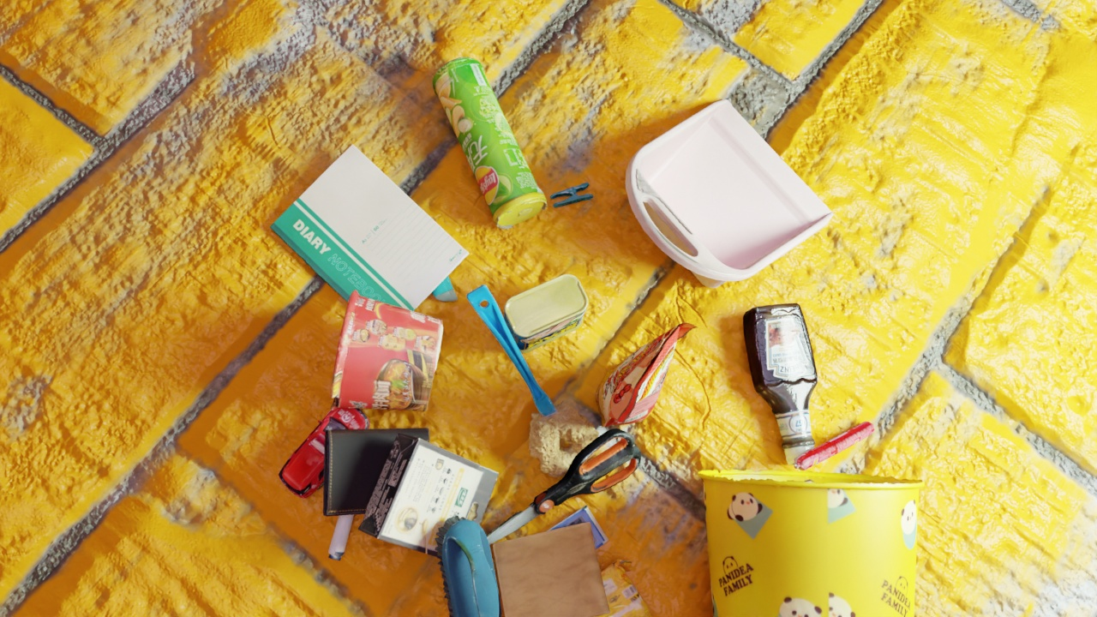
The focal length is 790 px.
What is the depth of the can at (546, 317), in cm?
94.6
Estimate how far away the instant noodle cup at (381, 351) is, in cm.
90.3
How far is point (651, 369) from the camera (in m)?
0.834
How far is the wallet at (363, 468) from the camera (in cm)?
90.1
